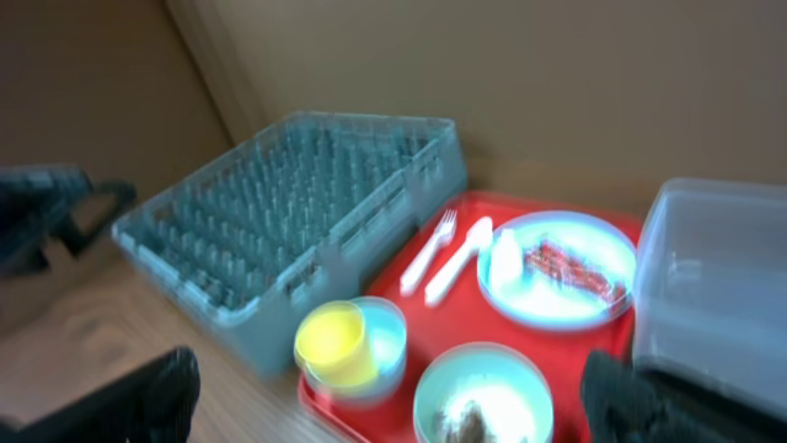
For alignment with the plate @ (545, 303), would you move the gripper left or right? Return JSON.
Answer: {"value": "right"}
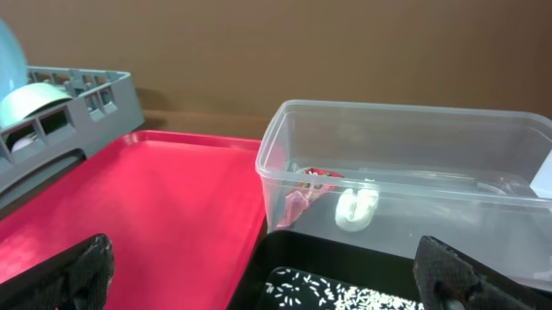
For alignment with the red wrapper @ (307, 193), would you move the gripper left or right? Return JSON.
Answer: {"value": "right"}
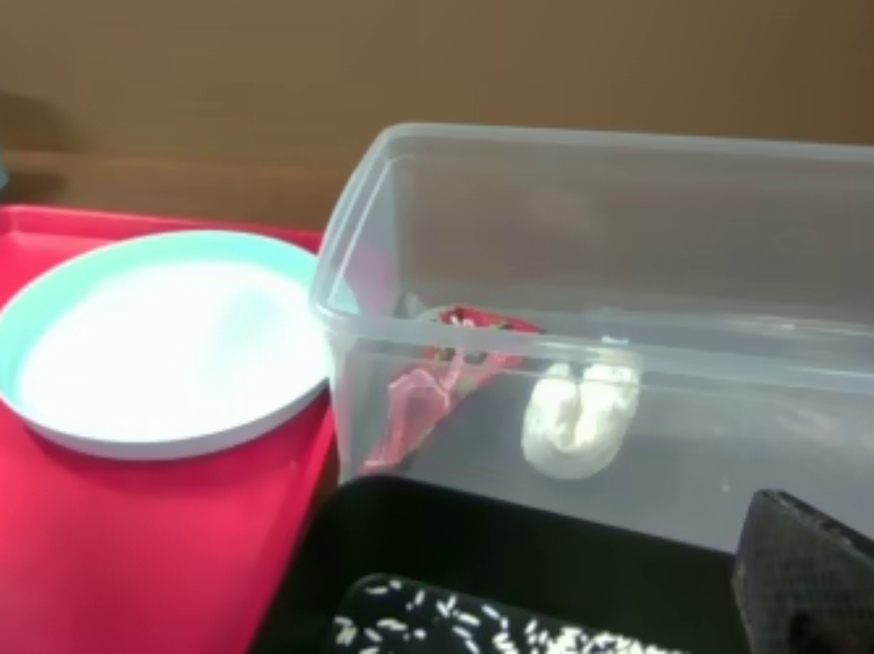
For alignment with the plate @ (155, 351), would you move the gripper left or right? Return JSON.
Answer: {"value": "left"}
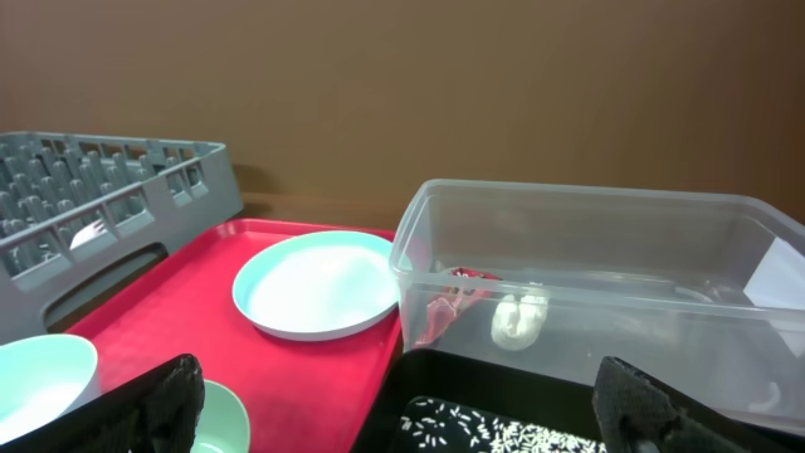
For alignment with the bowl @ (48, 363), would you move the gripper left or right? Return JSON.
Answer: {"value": "left"}
